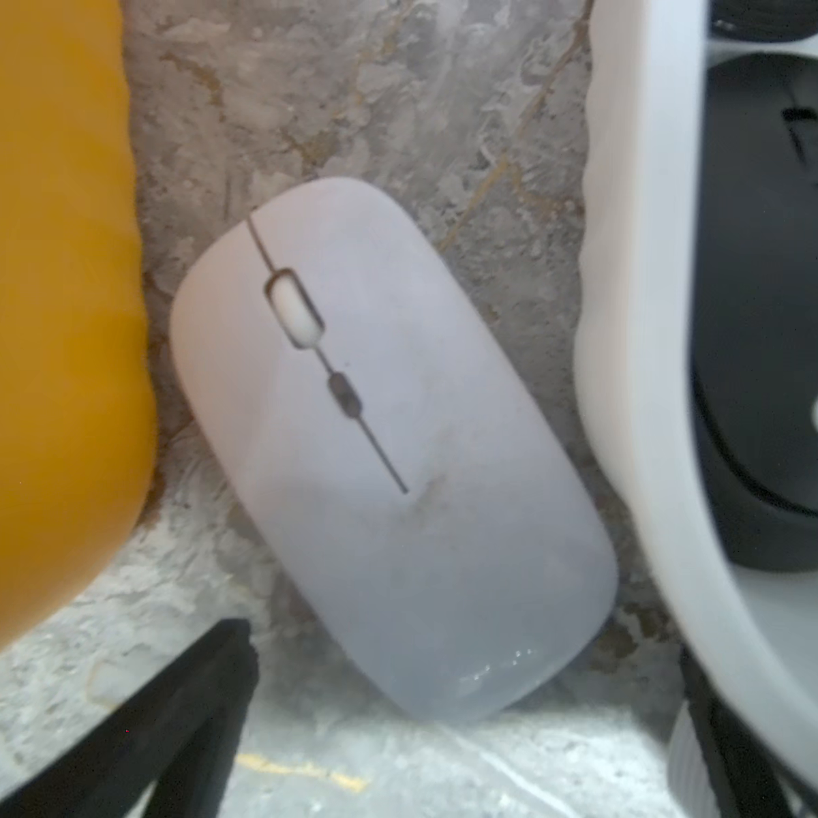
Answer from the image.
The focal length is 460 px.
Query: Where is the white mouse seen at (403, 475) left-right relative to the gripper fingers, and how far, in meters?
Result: 0.015 meters left
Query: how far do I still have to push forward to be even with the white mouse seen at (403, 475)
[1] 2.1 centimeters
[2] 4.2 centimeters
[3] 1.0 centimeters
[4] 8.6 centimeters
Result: [1]
